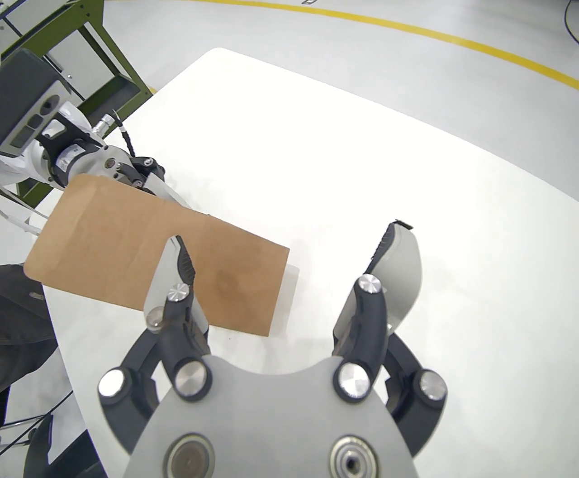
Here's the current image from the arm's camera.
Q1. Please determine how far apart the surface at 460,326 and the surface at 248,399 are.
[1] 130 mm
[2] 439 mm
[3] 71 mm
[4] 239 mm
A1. 4

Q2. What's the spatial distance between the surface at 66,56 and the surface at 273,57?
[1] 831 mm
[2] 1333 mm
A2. 2

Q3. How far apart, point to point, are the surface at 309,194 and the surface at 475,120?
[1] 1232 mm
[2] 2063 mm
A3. 1

